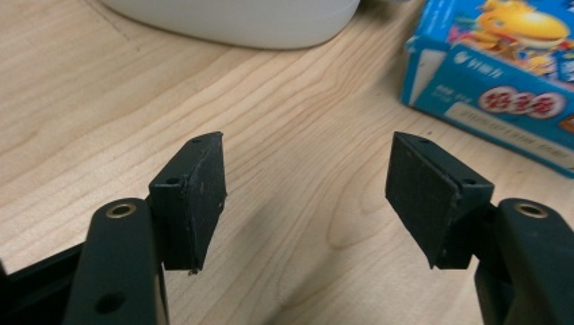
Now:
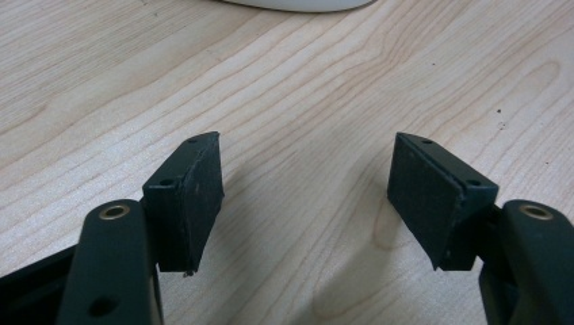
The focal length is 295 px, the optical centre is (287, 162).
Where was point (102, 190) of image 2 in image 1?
[91, 206]
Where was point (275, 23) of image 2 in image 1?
[245, 58]
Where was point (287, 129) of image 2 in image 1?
[255, 150]
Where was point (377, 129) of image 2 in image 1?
[330, 149]
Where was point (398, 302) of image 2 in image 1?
[347, 291]
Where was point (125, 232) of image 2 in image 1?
on the gripper
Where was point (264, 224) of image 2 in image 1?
[236, 231]
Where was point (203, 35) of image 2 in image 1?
[182, 68]
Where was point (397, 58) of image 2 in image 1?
[348, 89]
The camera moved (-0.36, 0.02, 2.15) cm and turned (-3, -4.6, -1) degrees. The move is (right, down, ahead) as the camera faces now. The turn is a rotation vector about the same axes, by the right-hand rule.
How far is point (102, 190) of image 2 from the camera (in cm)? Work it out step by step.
Same point in image 1: (91, 206)
Lens distortion: small
Corrected for the turn = (91, 206) rotated by (3, 4.6, 1) degrees = (124, 186)
Disparity in x = 124 - 102 = 22 px
Pixels from centre = 124 - 287 = -163 px
Depth = (focal length · move right - pixels from centre · move ahead) / disparity = (295 · (-0.36) - (-163) · 2.15) / 22 = (-106.2 - (-350.45)) / 22 = 244.25 / 22 = 11.1 cm
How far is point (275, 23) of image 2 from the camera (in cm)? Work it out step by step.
Same point in image 1: (245, 58)
Lens distortion: small
Corrected for the turn = (245, 58) rotated by (3, 4.6, 1) degrees = (270, 41)
Disparity in y = 41 - 23 = 18 px
Pixels from centre = 41 - 162 = -121 px
Depth = (focal length · move down - pixels from centre · move ahead) / disparity = (295 · 0.02 - (-121) · 2.15) / 18 = (5.9 - (-260.15)) / 18 = 266.05 / 18 = 14.8 cm
